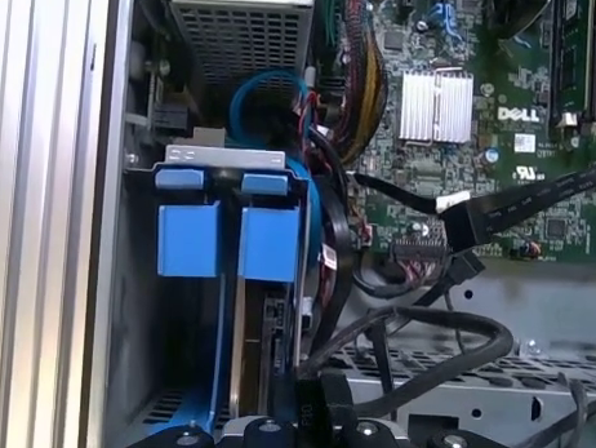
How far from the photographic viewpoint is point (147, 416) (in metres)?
0.23

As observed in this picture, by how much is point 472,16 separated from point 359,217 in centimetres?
14.7

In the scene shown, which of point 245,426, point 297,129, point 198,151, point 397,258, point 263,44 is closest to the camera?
point 245,426

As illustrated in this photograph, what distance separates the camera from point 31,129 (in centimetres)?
33.8

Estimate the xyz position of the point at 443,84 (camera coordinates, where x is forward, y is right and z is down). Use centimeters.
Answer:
(32.5, 9.0, -8.6)

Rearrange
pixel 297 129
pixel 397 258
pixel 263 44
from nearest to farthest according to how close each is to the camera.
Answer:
pixel 263 44
pixel 297 129
pixel 397 258

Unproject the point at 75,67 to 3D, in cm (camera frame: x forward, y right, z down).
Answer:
(34.3, -15.3, -10.7)

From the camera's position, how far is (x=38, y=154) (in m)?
0.34

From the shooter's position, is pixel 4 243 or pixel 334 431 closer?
pixel 334 431

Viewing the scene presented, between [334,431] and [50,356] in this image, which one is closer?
[334,431]

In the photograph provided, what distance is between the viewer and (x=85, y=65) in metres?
0.34

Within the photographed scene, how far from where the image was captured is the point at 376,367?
0.878 feet

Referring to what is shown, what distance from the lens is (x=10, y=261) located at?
1.087 ft

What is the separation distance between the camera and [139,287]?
21.7cm

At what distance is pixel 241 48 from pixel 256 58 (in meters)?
0.01

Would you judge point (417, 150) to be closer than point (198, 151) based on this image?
No

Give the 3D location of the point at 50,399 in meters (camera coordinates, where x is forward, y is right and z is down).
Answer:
(0.327, -0.166, 0.118)

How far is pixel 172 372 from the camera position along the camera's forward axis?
0.29 metres

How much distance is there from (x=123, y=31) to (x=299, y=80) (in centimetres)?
8.9

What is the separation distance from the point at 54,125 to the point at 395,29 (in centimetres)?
23.4

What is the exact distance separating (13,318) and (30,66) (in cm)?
17.2

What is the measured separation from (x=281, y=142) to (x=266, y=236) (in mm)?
84

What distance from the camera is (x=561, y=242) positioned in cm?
33.0
